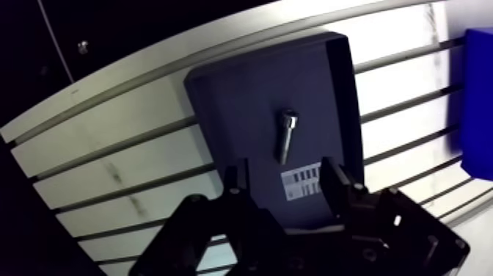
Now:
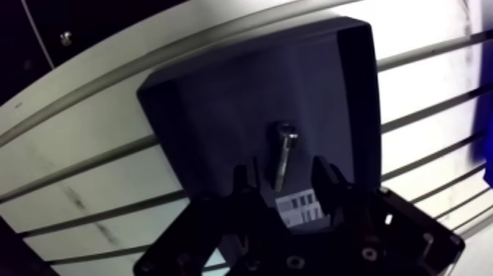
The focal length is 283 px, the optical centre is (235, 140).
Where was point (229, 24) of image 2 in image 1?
[248, 37]
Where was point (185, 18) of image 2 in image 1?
[216, 31]
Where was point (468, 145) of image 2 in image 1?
[444, 136]
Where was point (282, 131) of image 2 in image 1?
[286, 114]
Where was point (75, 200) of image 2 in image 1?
[114, 175]
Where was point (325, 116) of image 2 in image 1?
[318, 105]
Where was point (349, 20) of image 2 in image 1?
[334, 34]
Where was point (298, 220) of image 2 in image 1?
[299, 193]
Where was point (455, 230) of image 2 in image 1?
[441, 218]
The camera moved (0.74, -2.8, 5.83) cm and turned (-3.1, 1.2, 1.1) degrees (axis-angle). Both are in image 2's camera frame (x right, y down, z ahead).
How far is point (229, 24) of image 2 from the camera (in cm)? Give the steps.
Same point in image 1: (248, 37)
Lens distortion: too large to triangulate
Depth ≈ 15.3 cm
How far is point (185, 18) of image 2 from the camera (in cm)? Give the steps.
Same point in image 1: (216, 31)
Lens distortion: too large to triangulate
Depth ≈ 14.7 cm
